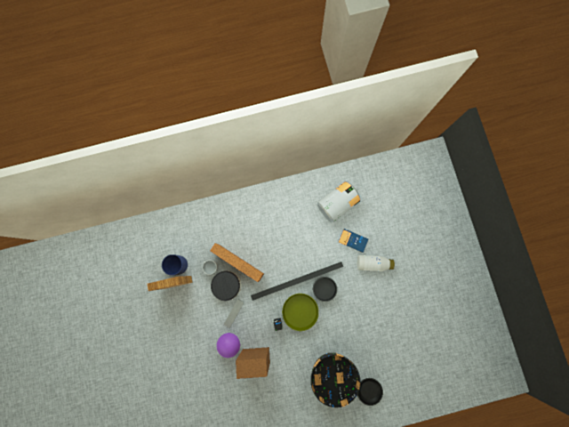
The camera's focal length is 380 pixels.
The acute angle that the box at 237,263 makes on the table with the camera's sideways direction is 32°.
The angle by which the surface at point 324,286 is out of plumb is 90°.
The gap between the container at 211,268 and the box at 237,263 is 21 millimeters.
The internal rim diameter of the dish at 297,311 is 102 millimeters.
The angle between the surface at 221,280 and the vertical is 90°.
